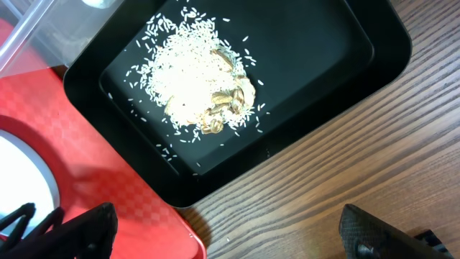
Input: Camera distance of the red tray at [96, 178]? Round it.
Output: 32 cm
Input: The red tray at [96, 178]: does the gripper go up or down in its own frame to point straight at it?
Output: Down
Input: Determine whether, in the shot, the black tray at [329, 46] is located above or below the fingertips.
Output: Above
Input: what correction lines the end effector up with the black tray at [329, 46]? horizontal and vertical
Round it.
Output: 9 cm to the right; 5 cm up
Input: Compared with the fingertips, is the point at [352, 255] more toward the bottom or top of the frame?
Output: Bottom
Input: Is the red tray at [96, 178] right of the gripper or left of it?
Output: Left
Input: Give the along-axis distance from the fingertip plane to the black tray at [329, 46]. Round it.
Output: 16 cm
